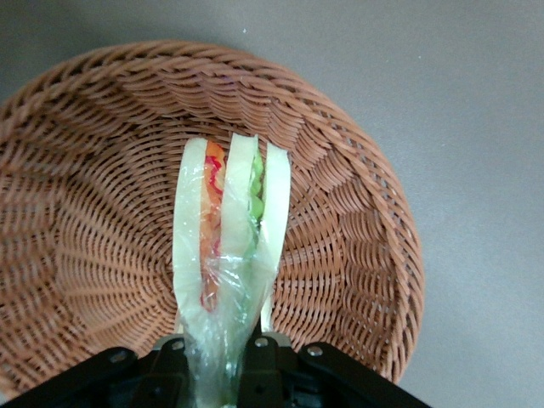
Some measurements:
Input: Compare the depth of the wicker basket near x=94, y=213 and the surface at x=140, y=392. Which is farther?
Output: the wicker basket near x=94, y=213
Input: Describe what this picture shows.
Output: A black gripper is at a sandwich in clear plastic wrap, over a brown woven basket on a plain grey surface.
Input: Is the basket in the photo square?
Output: No, it's round.
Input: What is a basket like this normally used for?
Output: It is used for holding or carrying things such as food.
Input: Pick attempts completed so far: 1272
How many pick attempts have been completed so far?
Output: So far, 1272 pick attempts have been completed.
